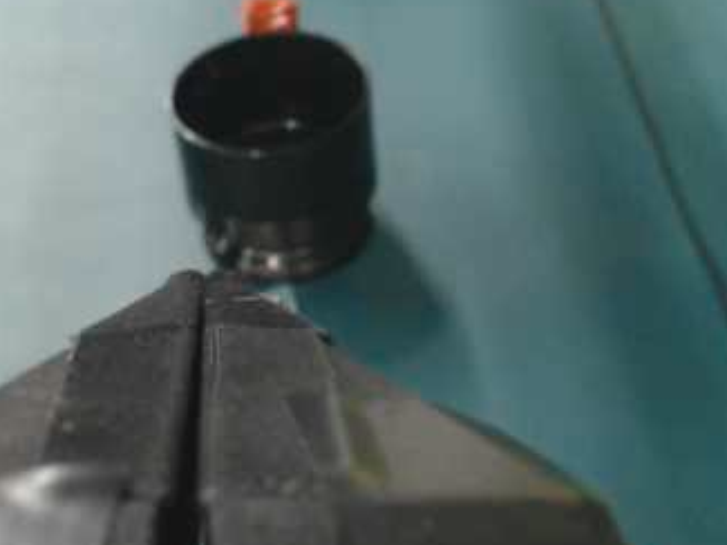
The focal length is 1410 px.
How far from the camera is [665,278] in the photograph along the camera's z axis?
0.50 meters

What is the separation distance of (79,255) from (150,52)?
0.460 ft

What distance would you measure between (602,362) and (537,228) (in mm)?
73

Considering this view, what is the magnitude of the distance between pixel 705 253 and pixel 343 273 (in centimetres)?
13.0

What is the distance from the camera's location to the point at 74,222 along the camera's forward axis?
55.0 centimetres

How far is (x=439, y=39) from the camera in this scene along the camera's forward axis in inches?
24.70

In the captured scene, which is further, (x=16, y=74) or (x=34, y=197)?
(x=16, y=74)

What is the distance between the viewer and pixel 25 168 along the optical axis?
0.58 m

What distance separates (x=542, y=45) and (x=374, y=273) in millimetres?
160

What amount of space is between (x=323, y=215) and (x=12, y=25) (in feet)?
0.82

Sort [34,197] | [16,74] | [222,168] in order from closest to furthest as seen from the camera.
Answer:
[222,168], [34,197], [16,74]

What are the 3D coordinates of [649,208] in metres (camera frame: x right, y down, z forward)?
(0.106, -0.024, 0.530)

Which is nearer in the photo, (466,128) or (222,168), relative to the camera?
(222,168)

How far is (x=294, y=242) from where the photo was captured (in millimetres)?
502

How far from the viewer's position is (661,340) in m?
0.48

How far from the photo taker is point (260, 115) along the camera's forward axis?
54.4cm

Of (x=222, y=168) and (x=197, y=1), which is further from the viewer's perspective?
(x=197, y=1)

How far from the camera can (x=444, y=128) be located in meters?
0.58

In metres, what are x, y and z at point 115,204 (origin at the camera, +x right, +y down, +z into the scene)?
(-0.099, -0.027, 0.557)

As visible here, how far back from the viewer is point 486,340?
48.4cm

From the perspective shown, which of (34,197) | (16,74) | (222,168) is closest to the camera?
(222,168)

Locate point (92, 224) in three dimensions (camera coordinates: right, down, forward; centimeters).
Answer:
(-10.6, -1.9, 54.8)

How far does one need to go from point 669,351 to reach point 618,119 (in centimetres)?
13.3
